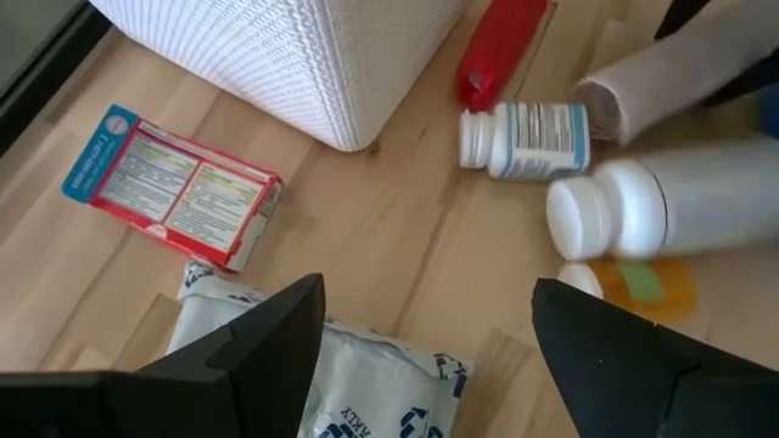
1. which is wider irl, the red-white box at (171, 183) or the small white bottle at (523, 138)?
The red-white box
2. Is the red-white box at (171, 183) found to the left or right of the large white bottle at (682, 208) in this wrist-cam image?
Left
3. In relation to the large white bottle at (682, 208), is the white printed packet at (364, 377) right or left in the image?
Left
4. Consider the white printed packet at (364, 377). Is the small white bottle at (523, 138) to its right or its left in the image?
Right
